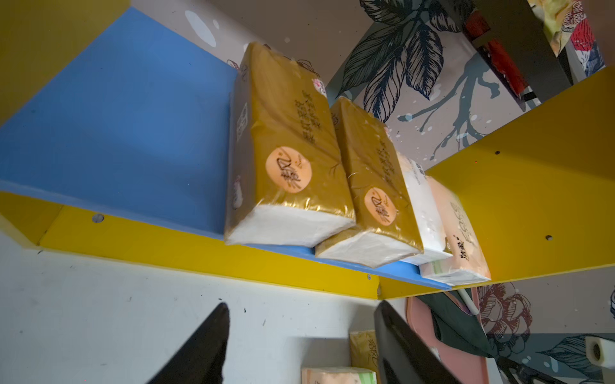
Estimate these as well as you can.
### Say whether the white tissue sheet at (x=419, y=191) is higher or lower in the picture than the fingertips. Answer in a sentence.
In the picture, the white tissue sheet at (x=419, y=191) appears higher than the fingertips.

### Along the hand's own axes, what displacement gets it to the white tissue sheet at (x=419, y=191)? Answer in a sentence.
The TCP reaches the white tissue sheet at (x=419, y=191) after a tool-frame translation of 14.8 cm right, 4.0 cm down and 18.1 cm forward.

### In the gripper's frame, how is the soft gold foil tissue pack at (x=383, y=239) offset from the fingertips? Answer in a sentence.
The hand-frame displacement from the fingertips to the soft gold foil tissue pack at (x=383, y=239) is 6.5 cm right, 2.6 cm down and 7.6 cm forward.

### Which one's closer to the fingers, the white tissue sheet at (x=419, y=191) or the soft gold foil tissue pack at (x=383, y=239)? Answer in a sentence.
When the white tissue sheet at (x=419, y=191) and the soft gold foil tissue pack at (x=383, y=239) are compared by distance to the fingertips, the closer is the soft gold foil tissue pack.

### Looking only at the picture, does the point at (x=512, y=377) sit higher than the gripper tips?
No.

